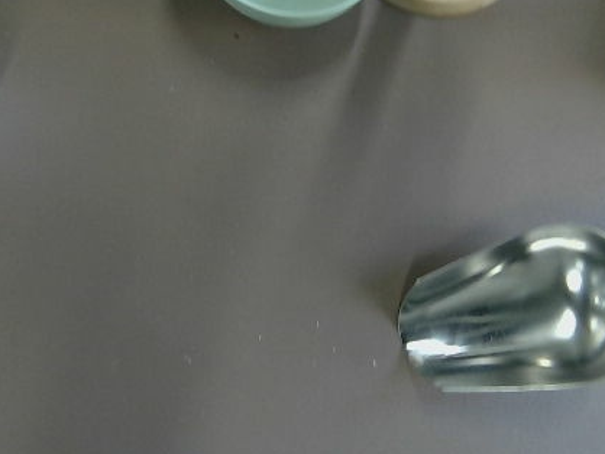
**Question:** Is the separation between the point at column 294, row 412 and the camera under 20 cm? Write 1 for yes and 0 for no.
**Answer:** 0

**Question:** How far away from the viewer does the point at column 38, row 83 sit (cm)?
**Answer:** Roughly 44.8 cm.

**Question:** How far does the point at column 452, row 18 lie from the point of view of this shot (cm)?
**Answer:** Roughly 49.5 cm.

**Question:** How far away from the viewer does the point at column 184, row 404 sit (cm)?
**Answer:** Roughly 42.5 cm.

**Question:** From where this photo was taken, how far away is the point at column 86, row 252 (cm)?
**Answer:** Roughly 43.2 cm.

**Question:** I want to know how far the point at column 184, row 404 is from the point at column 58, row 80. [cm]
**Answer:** Roughly 23.1 cm.

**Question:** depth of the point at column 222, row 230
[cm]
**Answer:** Roughly 44.6 cm.

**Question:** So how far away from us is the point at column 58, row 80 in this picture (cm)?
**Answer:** Roughly 45.0 cm.

